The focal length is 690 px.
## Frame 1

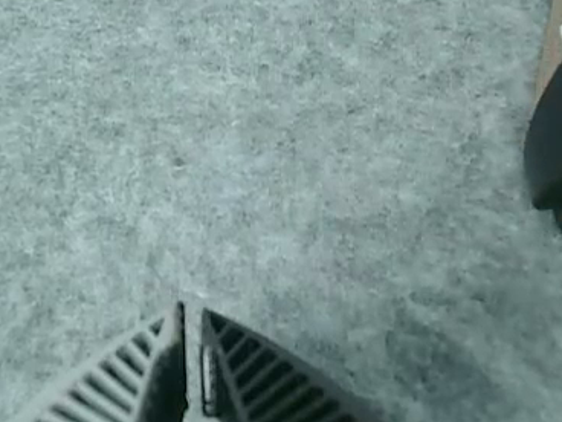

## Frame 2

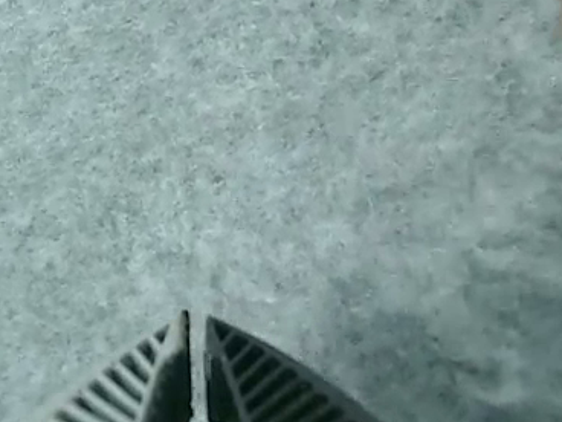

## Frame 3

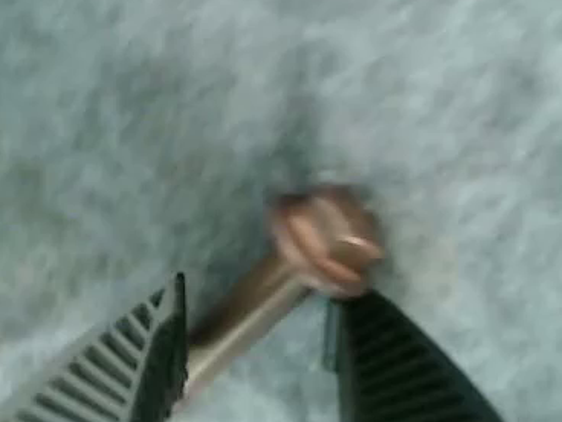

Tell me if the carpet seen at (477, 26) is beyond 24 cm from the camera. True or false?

false

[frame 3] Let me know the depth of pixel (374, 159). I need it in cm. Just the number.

11.2

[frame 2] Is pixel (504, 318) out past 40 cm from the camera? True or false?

false

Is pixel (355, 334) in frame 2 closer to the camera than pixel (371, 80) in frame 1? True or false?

true

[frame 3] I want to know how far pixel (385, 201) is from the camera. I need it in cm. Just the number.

11.5

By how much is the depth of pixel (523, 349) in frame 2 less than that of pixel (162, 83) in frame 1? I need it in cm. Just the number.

4.8

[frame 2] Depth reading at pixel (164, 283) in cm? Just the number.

20.0

